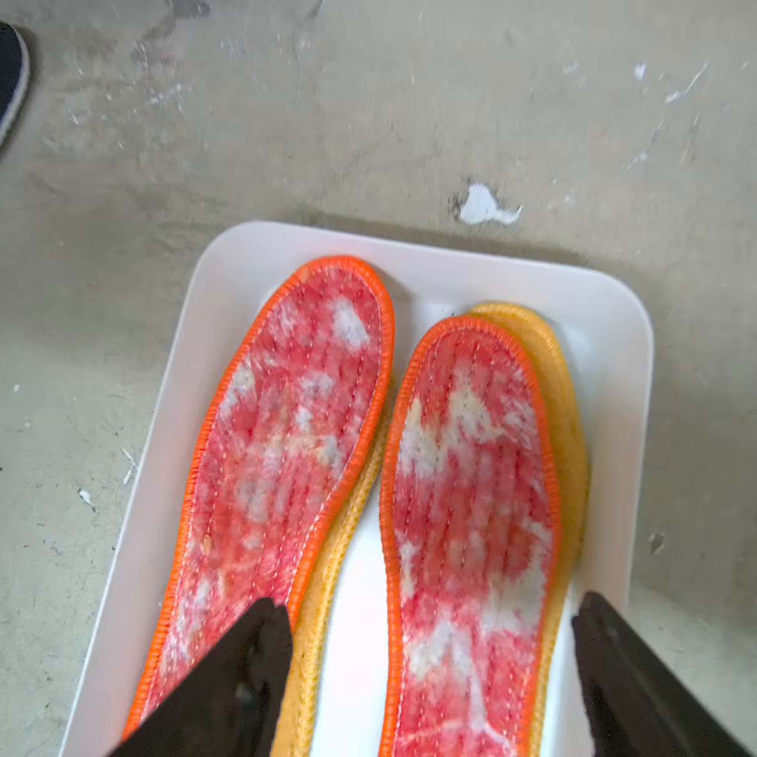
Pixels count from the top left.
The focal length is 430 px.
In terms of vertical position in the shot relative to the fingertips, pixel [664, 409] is further up.
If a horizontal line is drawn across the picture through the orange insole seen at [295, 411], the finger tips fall below it.
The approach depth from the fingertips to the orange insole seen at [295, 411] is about 9.4 centimeters.
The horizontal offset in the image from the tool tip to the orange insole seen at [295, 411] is 5.7 centimeters to the left.
